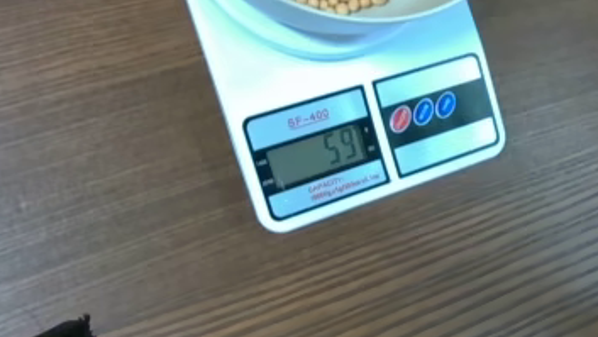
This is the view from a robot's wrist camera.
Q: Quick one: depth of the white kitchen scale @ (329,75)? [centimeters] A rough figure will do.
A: ~29 centimeters
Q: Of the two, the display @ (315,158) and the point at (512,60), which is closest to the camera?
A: the display @ (315,158)
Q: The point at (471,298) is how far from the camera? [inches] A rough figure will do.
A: ~12 inches
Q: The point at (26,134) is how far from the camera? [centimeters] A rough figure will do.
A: ~29 centimeters
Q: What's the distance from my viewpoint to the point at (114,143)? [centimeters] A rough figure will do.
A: ~29 centimeters
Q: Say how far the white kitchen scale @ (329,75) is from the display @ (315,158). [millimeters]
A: ~44 millimeters
